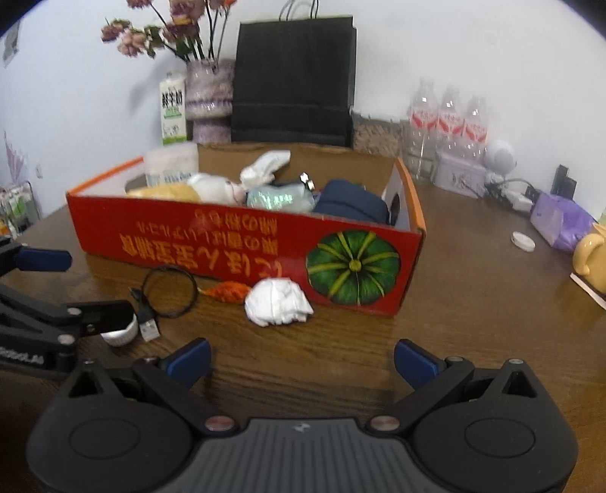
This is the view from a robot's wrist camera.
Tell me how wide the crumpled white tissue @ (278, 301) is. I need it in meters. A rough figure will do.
Somewhere near 0.04 m.
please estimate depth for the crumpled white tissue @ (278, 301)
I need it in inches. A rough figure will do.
Maybe 7 in.
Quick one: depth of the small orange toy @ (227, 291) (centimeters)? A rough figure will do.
It's 20 cm away.
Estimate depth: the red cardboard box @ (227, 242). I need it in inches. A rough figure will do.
I'd estimate 7 in.
